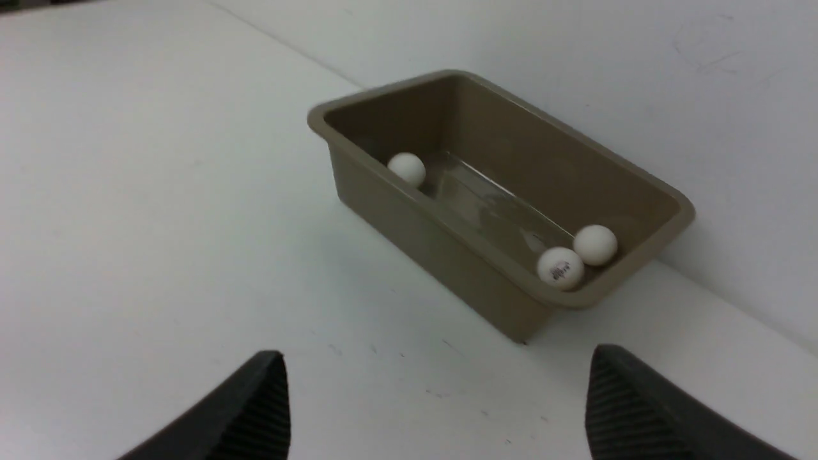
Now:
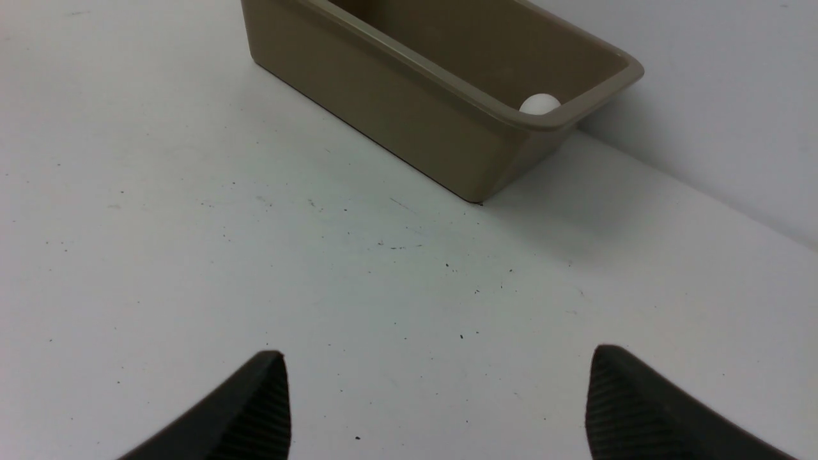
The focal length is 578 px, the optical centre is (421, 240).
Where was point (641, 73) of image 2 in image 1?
[692, 217]
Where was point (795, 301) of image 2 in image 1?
out of view
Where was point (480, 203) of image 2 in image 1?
[525, 343]
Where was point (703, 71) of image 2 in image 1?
[760, 211]
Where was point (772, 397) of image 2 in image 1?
out of view
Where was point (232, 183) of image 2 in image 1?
[308, 328]
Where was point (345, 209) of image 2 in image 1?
[400, 353]
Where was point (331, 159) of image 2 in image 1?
[394, 297]
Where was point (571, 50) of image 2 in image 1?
[626, 186]
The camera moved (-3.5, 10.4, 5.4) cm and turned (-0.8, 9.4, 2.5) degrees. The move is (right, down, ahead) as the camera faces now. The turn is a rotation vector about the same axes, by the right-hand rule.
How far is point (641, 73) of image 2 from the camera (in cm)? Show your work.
In image 1: (692, 217)
Lens distortion: small
Corrected for the turn = (692, 217) rotated by (0.8, -9.4, -2.5) degrees = (583, 201)
Shift in y = 201 - 73 = 128 px
Pixels from centre = 201 - 240 = -39 px
Depth = (focal length * move down - pixels from centre * move ahead) / shift = (578 * 10.4 - (-39) * 5.4) / 128 = (6011.2 - (-210.6)) / 128 = 6221.8 / 128 = 48.6 cm
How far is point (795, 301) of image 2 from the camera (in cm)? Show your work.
In image 1: out of view, so can't triangulate
Estimated depth: about 46.1 cm
